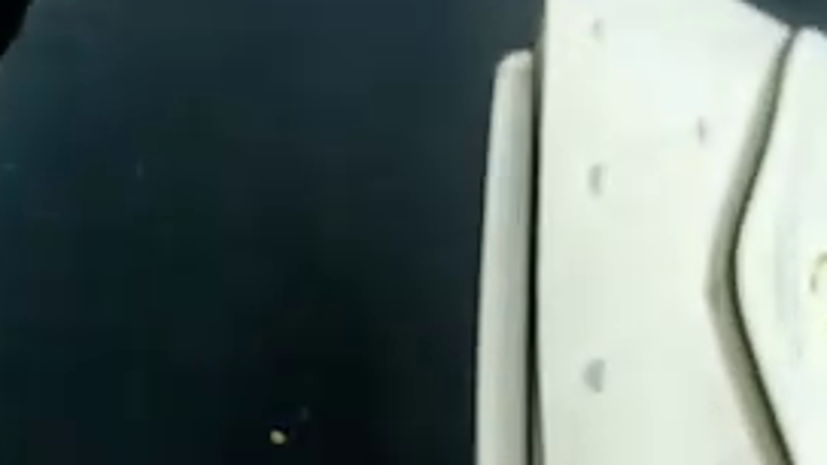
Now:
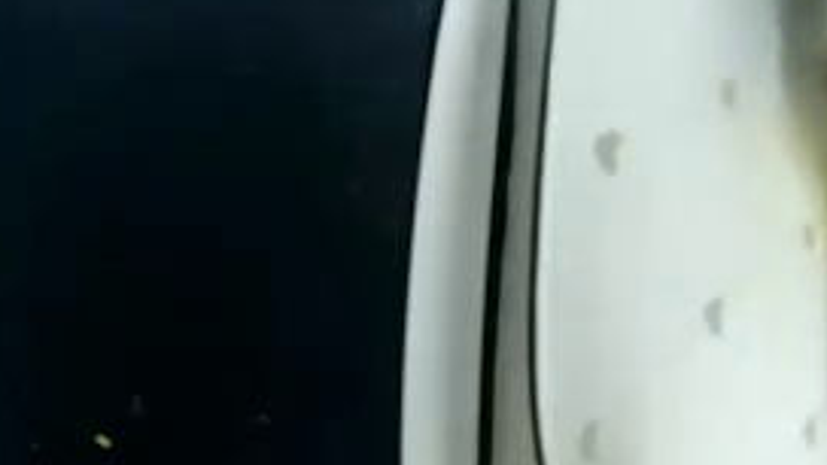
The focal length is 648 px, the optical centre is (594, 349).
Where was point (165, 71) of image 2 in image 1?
[294, 168]
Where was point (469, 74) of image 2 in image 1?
[525, 156]
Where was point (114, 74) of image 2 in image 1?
[255, 171]
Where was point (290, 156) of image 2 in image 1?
[394, 225]
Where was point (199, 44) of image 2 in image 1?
[318, 147]
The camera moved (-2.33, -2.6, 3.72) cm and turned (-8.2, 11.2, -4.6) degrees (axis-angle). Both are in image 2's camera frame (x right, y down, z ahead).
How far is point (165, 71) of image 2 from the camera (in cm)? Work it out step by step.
Same point in image 1: (294, 168)
Lens distortion: too large to triangulate
Depth by eye ≈ 11.0 cm
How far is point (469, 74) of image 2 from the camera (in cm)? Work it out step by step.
Same point in image 1: (525, 156)
Lens distortion: too large to triangulate
Depth by eye ≈ 14.8 cm
